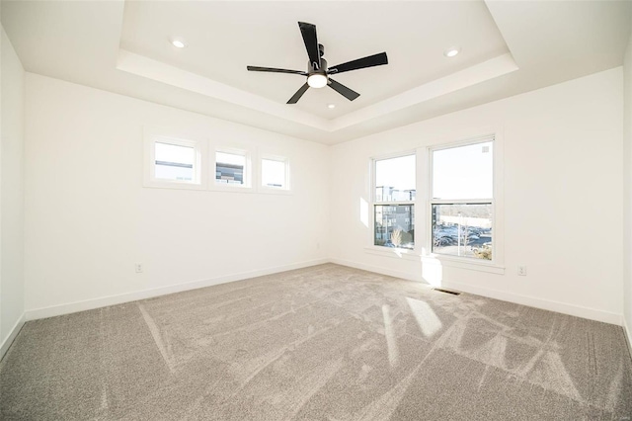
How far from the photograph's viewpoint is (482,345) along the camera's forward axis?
2209 mm

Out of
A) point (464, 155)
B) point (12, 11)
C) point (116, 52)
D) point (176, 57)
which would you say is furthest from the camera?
point (464, 155)

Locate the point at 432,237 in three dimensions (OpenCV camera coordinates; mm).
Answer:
(1866, 437, 4152)

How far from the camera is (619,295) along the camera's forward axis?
2.62 meters

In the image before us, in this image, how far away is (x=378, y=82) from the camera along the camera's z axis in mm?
3402

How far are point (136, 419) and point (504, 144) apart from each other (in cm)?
442

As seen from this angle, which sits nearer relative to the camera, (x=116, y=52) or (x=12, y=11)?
(x=12, y=11)

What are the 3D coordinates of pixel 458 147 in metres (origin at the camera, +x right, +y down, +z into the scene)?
(2.16, -0.95, 3.90)

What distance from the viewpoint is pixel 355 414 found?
1.47 m

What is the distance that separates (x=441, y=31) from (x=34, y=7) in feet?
10.8

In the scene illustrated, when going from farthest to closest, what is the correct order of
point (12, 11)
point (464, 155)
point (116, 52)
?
1. point (464, 155)
2. point (116, 52)
3. point (12, 11)

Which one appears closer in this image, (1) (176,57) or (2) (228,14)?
(2) (228,14)

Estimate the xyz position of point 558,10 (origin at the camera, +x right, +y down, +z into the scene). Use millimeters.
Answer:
(1806, -1489, 1923)

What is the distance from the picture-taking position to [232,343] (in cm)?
225

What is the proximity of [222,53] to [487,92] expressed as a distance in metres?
3.15

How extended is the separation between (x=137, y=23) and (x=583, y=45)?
401cm

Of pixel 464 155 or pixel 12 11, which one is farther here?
pixel 464 155

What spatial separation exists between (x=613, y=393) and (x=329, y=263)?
14.1 ft

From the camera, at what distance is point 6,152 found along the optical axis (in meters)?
2.19

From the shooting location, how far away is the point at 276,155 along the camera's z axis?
4.86 m

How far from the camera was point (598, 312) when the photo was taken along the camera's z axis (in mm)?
2699

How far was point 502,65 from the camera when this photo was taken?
278 cm

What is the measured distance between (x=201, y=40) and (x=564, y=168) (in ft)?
13.6
